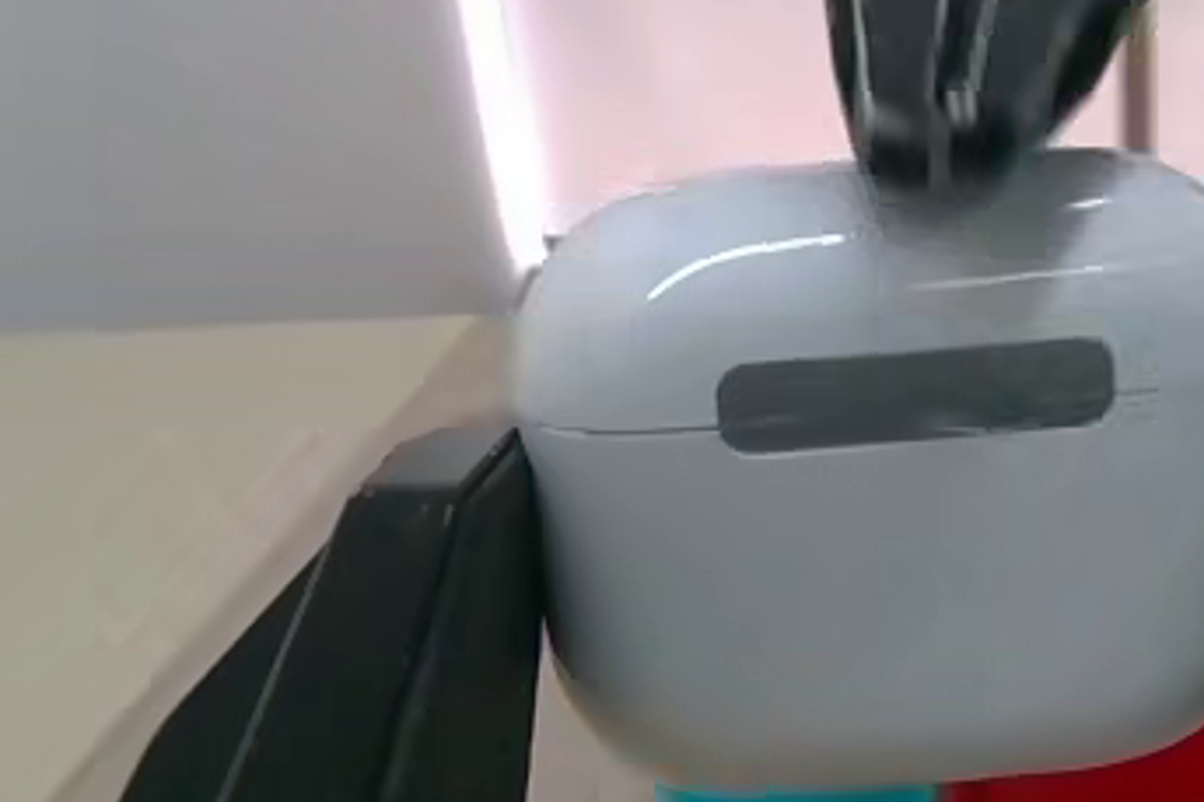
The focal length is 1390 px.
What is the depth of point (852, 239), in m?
0.086
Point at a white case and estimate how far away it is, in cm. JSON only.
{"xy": [901, 478], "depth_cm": 8.8}
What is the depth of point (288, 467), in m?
0.603
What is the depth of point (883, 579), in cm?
9.0
